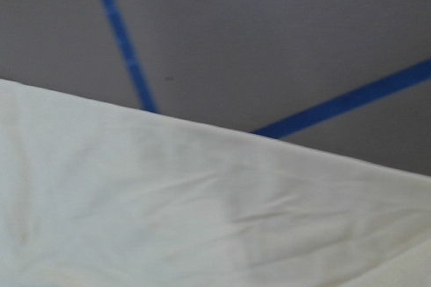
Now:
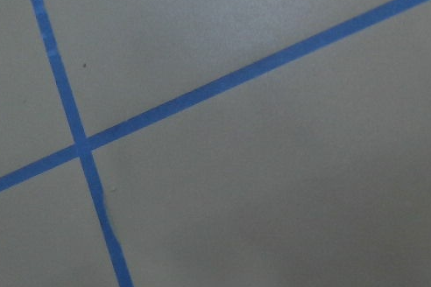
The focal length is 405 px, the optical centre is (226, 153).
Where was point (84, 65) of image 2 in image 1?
[165, 76]
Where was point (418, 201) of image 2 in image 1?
out of view
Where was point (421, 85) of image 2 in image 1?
out of view
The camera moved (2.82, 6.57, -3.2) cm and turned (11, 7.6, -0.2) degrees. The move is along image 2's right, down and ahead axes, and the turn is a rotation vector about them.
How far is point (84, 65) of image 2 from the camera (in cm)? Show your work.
Match in image 1: (165, 76)
Lens distortion: small
With the camera's turn undone = (165, 76) rotated by (-11, -7.6, 0.2) degrees = (110, 153)
Disparity in y = 153 - 65 = 88 px
Pixels from centre = 153 - 153 = 0 px
Depth = (focal length · move down - pixels from centre · move ahead) / disparity = (405 · 6.57 - 0 · (-3.2)) / 88 = (2660.85 - 0) / 88 = 2660.85 / 88 = 30.2 cm
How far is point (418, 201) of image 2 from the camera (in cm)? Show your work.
Match in image 1: out of view, so can't triangulate
Estimated depth ≈ 24.1 cm
